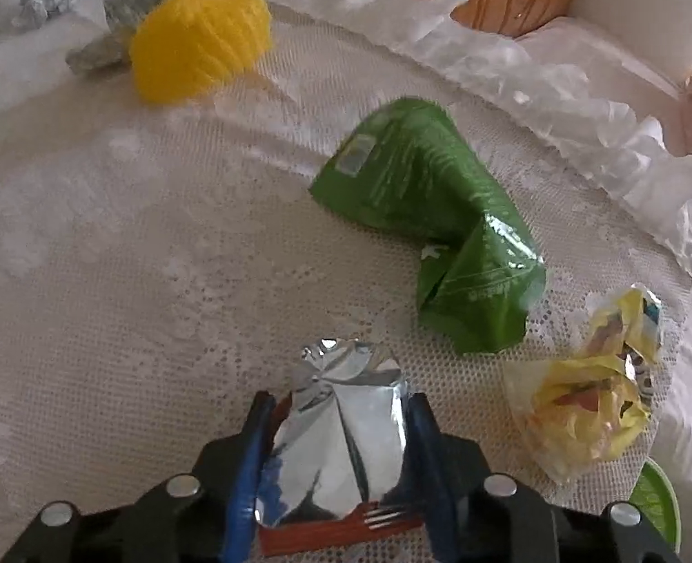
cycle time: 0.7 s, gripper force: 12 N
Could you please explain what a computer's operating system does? An operating system manages the computer's hardware and lets other programs run on it.
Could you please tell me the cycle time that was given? The cycle time given is 0.7 s.
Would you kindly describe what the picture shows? A dark gripper holds a shiny silver and red wrapper over a pale lacy cloth, with a crumpled green packet, a yellow see-through wrapper and a fuzzy yellow object nearby.
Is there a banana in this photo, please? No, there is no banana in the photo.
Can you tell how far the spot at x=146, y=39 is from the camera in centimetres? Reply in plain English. The depth is 17 cm.
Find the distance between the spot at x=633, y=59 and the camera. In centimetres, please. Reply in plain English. Somewhere near 115 cm.
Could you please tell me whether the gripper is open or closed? Closed around a wrapper
